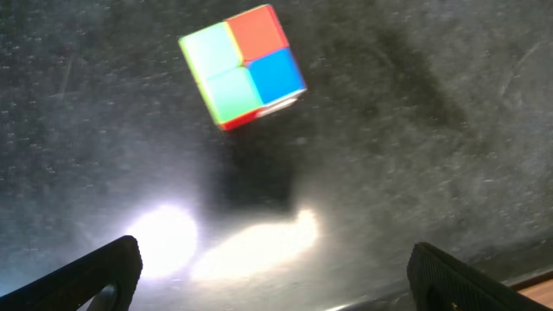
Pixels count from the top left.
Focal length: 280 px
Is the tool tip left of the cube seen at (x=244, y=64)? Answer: no
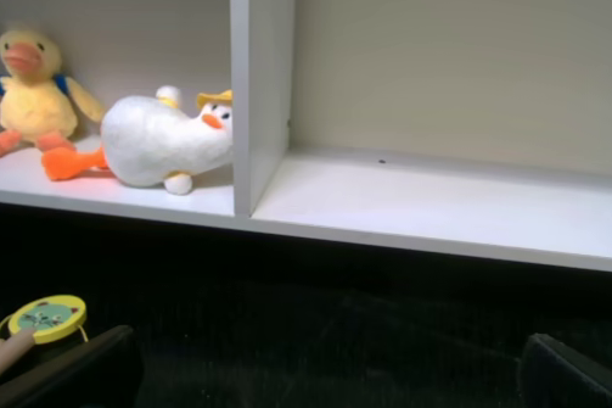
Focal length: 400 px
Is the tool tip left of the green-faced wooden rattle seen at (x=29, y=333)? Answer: no
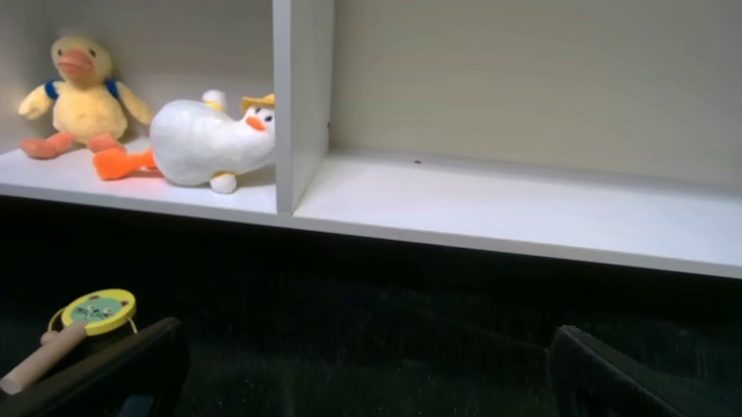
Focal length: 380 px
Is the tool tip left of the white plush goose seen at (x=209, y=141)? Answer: no
